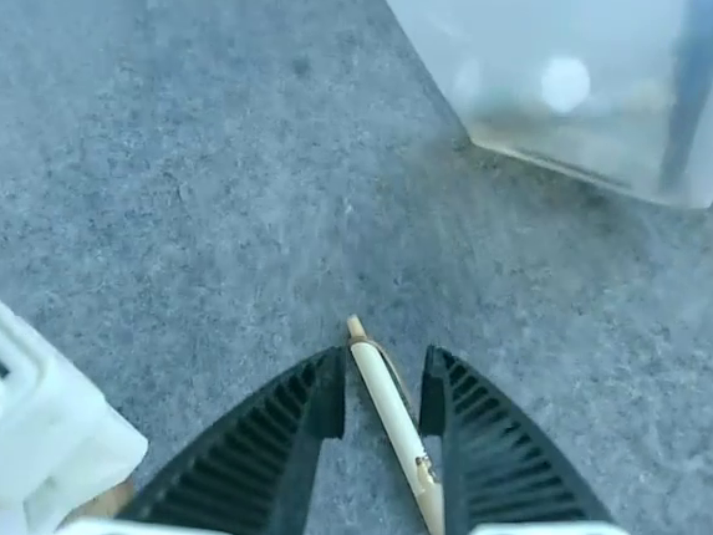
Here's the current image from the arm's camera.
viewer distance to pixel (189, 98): 321 millimetres
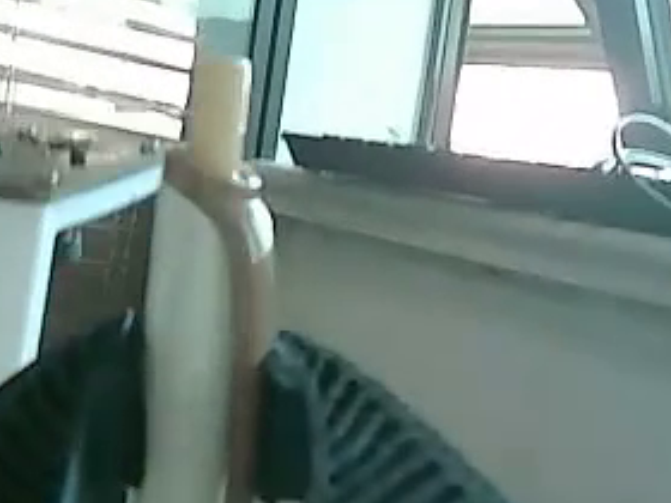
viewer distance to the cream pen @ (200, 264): 114 millimetres
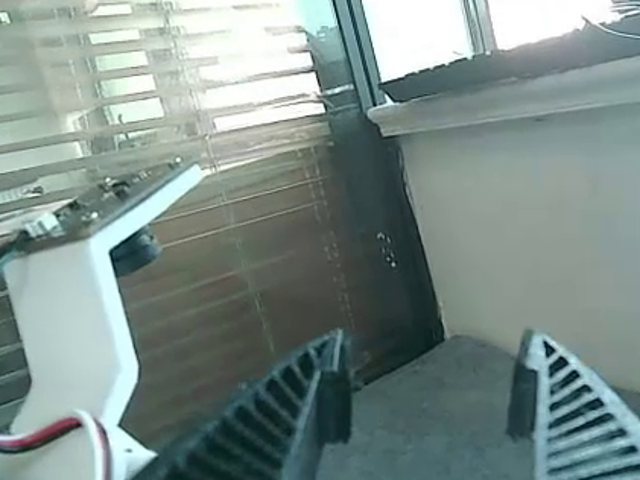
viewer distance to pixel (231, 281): 660 millimetres
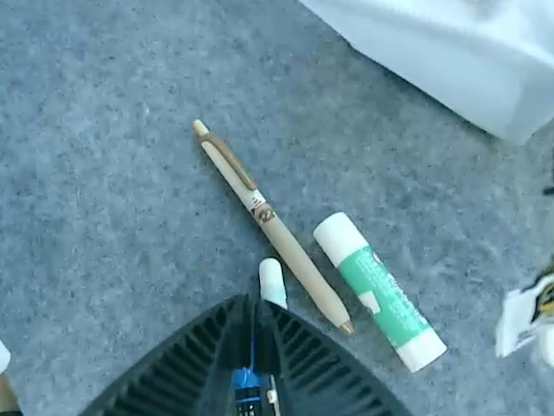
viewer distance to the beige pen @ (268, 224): 232 millimetres
